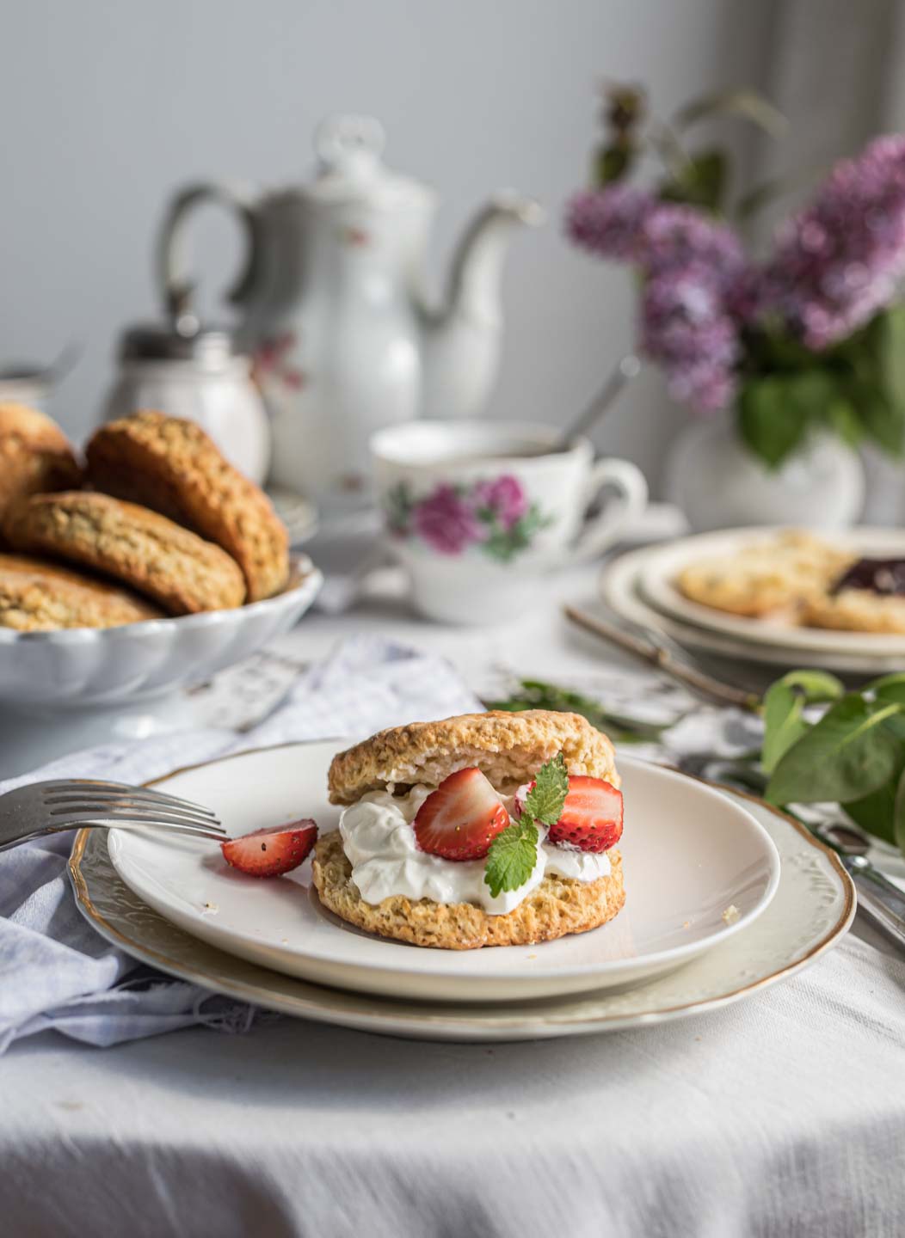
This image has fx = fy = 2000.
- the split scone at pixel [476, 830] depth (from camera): 52.6 cm
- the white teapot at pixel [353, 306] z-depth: 102.6 cm
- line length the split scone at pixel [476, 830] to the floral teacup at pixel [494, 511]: 37.8 cm
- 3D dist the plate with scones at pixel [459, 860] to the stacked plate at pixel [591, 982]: 5.7 cm
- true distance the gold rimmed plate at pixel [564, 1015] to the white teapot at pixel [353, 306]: 60.3 cm
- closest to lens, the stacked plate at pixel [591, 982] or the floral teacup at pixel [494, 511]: the stacked plate
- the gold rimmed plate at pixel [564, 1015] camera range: 48.7 cm
